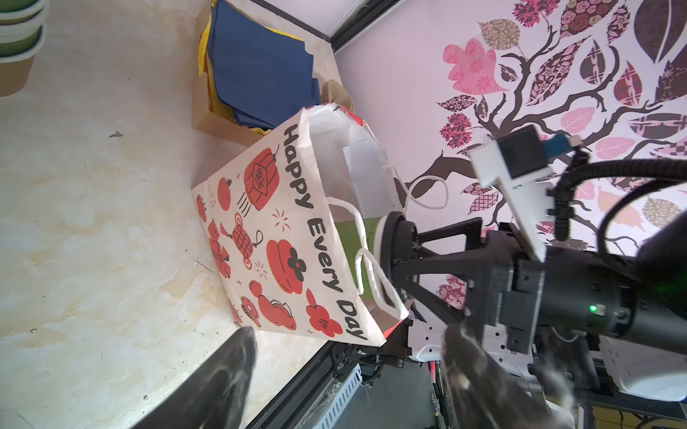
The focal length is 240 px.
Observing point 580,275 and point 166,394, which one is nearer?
point 580,275

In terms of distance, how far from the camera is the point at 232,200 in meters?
0.269

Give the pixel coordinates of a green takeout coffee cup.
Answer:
(353, 245)

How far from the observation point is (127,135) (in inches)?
12.15

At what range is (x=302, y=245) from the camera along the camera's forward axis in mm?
214

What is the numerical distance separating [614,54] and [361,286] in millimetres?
680

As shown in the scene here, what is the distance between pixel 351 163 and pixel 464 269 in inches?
7.19

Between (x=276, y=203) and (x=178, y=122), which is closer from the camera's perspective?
(x=276, y=203)

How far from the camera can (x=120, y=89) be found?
31.2 centimetres

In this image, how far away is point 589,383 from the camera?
0.310m

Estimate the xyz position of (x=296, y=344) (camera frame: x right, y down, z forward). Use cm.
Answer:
(-9.4, 24.1, 44.2)

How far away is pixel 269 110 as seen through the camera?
1.414ft

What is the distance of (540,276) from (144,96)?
478 mm

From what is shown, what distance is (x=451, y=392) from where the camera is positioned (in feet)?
0.300

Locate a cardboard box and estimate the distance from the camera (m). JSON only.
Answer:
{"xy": [203, 107], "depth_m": 0.352}

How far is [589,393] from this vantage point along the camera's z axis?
306 millimetres

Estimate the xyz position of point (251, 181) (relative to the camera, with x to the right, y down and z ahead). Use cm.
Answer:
(-9.5, -2.1, 23.8)

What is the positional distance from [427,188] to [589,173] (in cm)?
58.0

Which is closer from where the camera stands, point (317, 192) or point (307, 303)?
point (317, 192)
